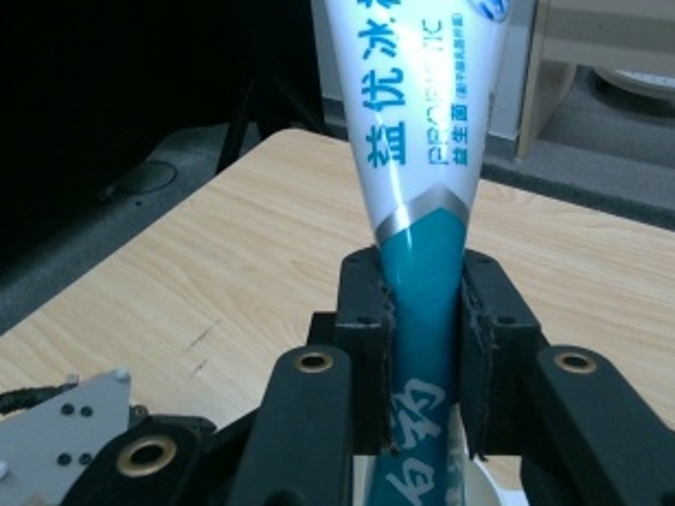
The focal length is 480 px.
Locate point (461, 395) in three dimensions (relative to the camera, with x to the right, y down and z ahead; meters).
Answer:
(0.023, 0.027, 0.087)

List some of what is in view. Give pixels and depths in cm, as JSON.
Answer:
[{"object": "toothpaste tube", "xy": [419, 147], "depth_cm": 8.6}]

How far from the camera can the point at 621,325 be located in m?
0.329

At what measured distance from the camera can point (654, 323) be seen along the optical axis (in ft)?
1.070

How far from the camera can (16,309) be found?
1.321 m

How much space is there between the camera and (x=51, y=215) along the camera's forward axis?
1359mm

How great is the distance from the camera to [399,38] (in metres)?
0.085

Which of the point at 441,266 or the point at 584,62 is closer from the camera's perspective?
the point at 441,266

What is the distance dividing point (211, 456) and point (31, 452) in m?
0.154

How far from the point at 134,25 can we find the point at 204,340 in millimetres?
1251

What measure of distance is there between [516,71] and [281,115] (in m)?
0.749

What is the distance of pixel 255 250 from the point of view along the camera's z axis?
439 mm

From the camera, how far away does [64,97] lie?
1.262 meters

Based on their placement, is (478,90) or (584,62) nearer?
(478,90)

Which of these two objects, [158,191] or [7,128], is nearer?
[7,128]

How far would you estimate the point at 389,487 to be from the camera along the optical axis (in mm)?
89

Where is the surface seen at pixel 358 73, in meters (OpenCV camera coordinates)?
(0.004, -0.033, 0.088)

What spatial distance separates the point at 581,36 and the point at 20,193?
152.0 cm
